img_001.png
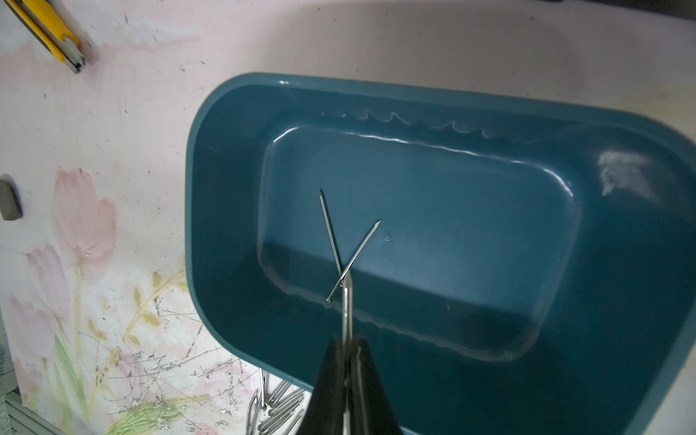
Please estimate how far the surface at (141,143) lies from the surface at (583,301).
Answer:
14.8 inches.
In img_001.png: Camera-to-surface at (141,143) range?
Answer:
9.7 inches.
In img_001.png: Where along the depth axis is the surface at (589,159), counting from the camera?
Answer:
4.8 inches.
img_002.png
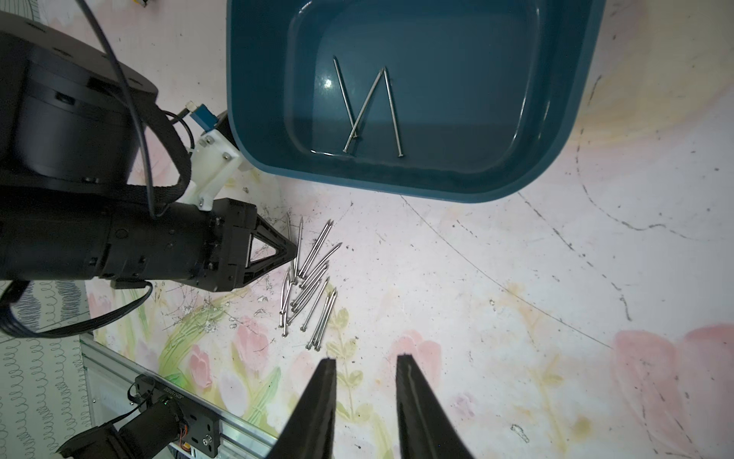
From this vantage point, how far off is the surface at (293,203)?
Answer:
11.4 inches.
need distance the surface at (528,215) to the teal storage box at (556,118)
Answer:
3.1 inches.
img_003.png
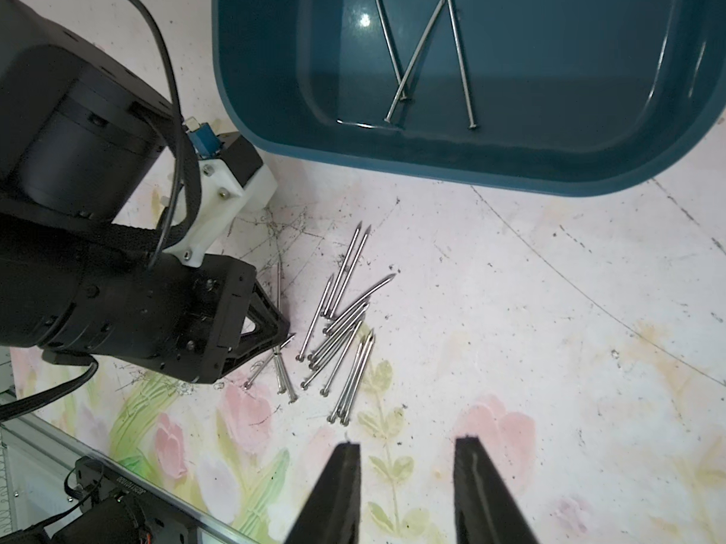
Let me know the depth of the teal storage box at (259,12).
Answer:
9.2 inches.
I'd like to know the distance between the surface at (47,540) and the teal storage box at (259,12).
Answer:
19.7 inches.
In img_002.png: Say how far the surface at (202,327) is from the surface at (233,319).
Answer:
2.7 inches.
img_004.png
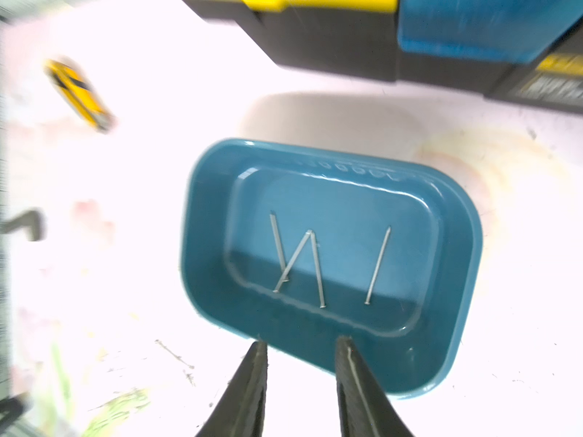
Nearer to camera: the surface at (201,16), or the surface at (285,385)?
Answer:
The surface at (201,16).
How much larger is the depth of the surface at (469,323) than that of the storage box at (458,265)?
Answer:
1.8 inches.
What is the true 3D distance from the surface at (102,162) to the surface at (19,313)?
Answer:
14.5 inches.
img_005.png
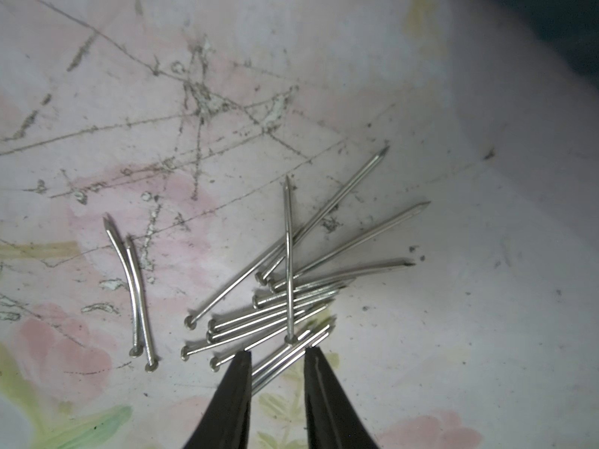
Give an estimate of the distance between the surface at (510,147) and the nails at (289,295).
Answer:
4.1 inches.
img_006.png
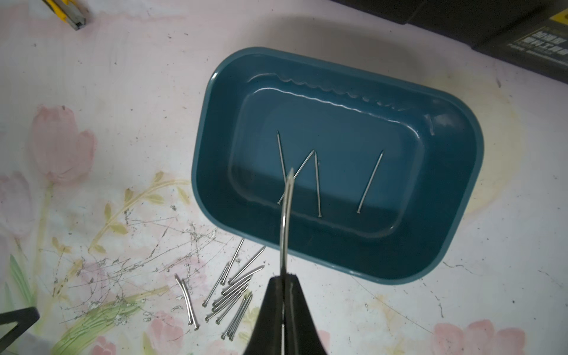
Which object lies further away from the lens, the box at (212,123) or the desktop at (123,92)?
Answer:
The desktop.
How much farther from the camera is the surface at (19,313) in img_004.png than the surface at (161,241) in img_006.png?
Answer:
8.2 inches.
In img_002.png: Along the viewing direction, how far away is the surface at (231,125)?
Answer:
8.5 inches.
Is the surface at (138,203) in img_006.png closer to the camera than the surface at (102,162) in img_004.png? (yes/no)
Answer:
Yes.
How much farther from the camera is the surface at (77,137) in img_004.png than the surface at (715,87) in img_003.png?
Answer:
11.1 inches.
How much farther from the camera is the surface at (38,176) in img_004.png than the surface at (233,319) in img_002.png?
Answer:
3.6 inches.
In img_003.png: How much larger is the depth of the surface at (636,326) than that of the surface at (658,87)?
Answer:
1.3 inches.
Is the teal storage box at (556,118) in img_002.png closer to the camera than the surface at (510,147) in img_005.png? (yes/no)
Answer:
No.
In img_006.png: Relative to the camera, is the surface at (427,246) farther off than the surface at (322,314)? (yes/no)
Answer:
No.
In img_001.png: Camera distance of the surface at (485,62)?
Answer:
5.9 inches.
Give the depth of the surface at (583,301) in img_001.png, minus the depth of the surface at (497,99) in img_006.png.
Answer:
-2.8 inches.
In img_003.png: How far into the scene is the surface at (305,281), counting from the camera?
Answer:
12.4 inches.
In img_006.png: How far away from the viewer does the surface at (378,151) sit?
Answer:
9.1 inches.
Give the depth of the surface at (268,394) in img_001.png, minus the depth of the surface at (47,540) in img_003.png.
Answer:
-7.5 inches.
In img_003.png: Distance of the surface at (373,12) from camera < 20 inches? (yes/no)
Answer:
Yes.
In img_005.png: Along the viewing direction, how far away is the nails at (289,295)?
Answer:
4.8 inches.
